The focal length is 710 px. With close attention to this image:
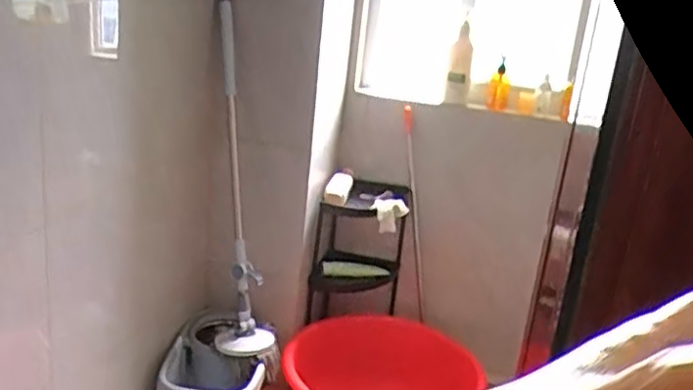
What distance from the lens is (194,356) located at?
172.6cm

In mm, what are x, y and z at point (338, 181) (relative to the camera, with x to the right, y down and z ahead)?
(-22, -34, 1836)

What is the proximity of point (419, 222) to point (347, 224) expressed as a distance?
0.767ft

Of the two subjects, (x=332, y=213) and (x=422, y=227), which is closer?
(x=332, y=213)

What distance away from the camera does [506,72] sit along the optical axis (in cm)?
176.5

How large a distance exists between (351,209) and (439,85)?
45.5cm

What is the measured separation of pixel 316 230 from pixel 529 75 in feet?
2.22

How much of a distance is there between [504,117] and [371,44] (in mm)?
389

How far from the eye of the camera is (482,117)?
1.81 m

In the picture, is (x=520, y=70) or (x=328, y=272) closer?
(x=520, y=70)

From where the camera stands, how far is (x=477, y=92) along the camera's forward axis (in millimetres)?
1781

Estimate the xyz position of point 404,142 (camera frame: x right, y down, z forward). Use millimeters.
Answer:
(154, -139, 1876)

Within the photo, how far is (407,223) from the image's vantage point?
6.452 ft

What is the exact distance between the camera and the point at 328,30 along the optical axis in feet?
5.26

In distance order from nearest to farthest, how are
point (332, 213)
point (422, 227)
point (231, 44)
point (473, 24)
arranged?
point (231, 44)
point (473, 24)
point (332, 213)
point (422, 227)

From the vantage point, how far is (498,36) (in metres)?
1.72

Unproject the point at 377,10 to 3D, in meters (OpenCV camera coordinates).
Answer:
(0.076, -0.457, 1.752)

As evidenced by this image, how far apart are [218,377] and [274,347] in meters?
0.15

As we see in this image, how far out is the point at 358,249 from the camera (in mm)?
1974

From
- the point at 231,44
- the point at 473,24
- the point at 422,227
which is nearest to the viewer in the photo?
the point at 231,44

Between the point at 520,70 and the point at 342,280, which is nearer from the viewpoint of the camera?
the point at 520,70

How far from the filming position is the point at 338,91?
68.60 inches

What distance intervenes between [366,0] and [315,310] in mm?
895
